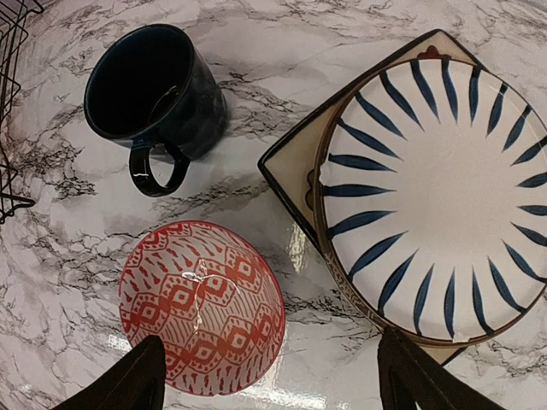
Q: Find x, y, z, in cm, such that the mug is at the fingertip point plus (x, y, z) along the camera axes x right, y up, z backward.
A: (-10.2, 15.0, -14.2)
